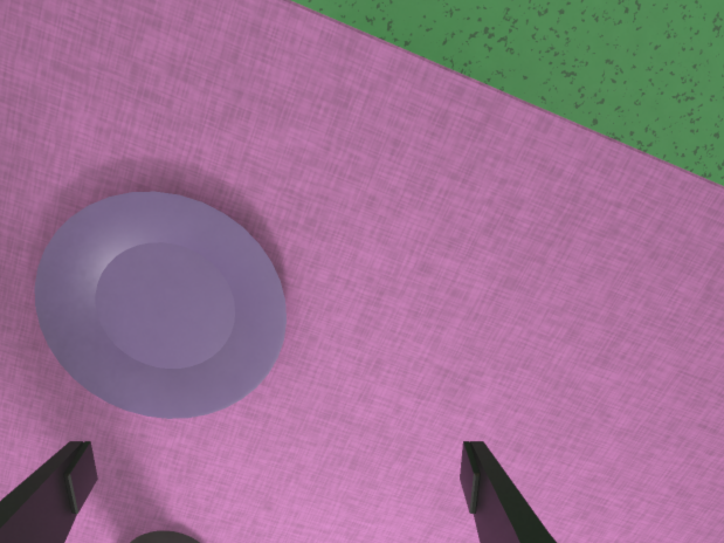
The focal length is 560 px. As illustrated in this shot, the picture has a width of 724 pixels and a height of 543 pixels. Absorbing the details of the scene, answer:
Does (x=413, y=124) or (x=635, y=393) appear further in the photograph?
(x=635, y=393)

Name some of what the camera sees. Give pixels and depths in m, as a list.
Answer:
- plate (160, 304): 0.438 m

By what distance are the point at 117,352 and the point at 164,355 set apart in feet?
0.12

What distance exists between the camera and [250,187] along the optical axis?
413 millimetres

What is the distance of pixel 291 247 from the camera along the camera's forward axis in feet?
1.41

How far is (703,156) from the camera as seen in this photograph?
1044 millimetres

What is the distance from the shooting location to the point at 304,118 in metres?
0.40

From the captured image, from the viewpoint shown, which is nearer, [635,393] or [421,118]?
[421,118]

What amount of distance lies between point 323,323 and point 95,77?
0.24 meters

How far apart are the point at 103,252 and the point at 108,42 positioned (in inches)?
5.85

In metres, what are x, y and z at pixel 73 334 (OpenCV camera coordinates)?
(-0.229, 0.049, 0.435)

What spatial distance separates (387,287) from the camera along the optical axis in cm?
44.7

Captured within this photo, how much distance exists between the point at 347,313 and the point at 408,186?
0.11 metres

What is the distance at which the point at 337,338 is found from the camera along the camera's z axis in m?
0.46

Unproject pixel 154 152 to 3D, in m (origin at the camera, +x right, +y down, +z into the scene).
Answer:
(-0.150, -0.086, 0.400)

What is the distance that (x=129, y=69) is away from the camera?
37.9 centimetres

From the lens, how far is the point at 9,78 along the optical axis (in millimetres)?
377
